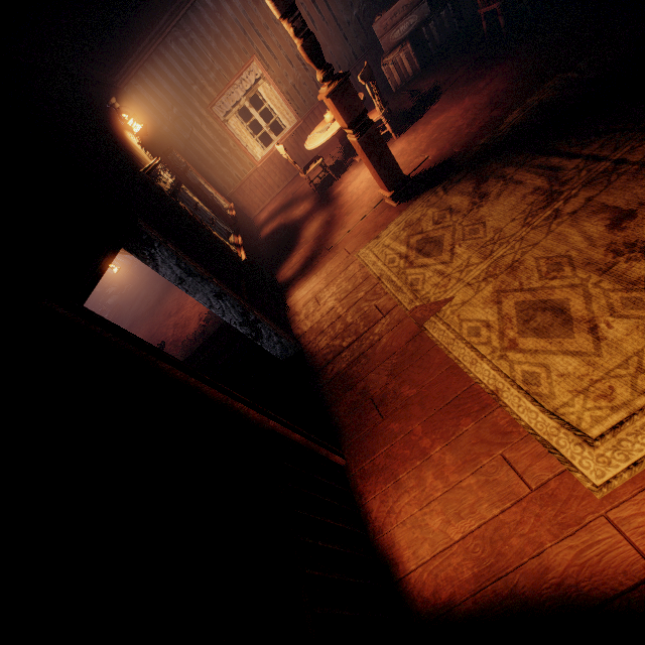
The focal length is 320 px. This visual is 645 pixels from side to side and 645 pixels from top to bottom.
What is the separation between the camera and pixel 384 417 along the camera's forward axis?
8.99ft

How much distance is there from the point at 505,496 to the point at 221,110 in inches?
348

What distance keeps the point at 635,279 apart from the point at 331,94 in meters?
3.36

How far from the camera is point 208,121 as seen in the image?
299 inches

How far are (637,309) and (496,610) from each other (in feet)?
6.31

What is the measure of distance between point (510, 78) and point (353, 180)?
8.79 feet

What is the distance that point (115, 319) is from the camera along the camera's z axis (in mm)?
18094

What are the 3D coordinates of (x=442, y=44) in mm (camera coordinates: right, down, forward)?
(2621, -6043, 7020)

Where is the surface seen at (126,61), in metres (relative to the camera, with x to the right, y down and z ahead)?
(-3.99, -5.30, 6.56)

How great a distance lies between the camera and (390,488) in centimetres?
237

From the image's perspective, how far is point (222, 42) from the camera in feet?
22.7

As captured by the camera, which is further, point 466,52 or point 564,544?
point 466,52

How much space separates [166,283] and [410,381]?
626 inches

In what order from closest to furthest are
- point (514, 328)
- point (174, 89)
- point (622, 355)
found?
1. point (622, 355)
2. point (514, 328)
3. point (174, 89)

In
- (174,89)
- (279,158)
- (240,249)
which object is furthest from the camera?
(279,158)

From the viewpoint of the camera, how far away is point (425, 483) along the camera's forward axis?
2238mm

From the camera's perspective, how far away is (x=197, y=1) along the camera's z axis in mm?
6508

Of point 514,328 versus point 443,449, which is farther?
point 514,328

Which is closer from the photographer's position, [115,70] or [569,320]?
[569,320]

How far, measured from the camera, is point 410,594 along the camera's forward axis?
194 cm

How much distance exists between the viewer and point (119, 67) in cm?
644

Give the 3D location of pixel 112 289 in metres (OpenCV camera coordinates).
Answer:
(-14.61, -2.28, 22.42)

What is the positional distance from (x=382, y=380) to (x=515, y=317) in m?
1.20
